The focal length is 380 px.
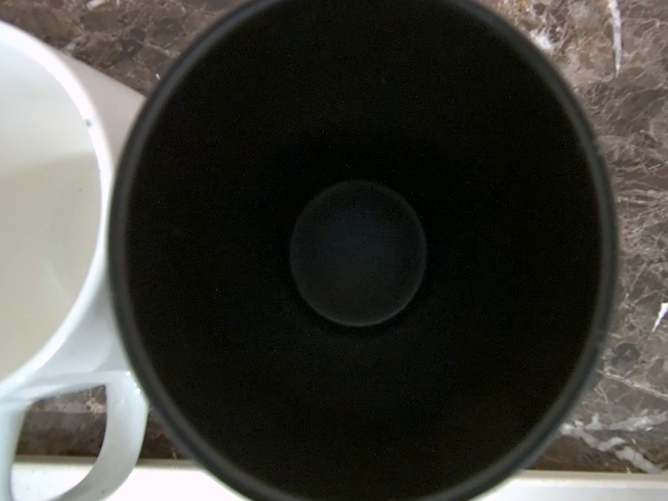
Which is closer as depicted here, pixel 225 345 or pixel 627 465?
pixel 225 345

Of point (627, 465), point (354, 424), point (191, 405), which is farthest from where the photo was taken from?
point (627, 465)

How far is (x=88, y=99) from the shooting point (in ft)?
0.276

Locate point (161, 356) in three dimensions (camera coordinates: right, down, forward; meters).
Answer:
(-0.029, 0.017, 0.068)

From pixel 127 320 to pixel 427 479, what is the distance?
0.057 metres

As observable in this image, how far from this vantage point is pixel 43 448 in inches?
6.76

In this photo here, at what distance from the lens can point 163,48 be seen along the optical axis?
177 mm

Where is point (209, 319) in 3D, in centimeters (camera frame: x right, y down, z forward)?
(-2.8, 1.4, 8.9)

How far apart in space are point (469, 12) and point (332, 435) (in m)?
0.086

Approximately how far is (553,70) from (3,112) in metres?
0.145

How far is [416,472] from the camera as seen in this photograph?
69 millimetres

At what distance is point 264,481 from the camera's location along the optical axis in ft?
0.213

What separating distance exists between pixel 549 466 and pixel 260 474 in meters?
0.148

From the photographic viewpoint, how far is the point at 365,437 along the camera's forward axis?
0.281 feet

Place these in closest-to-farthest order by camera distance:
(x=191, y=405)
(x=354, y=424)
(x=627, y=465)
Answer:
(x=191, y=405), (x=354, y=424), (x=627, y=465)

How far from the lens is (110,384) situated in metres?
0.153

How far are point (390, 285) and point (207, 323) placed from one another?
0.086m

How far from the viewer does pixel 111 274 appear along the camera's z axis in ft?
0.213

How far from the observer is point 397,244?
0.156 m

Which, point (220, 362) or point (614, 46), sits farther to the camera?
point (614, 46)

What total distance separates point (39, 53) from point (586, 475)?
21.8 cm

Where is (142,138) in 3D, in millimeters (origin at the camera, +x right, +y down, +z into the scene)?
(-32, -18, 67)

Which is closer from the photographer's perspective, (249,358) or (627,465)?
(249,358)
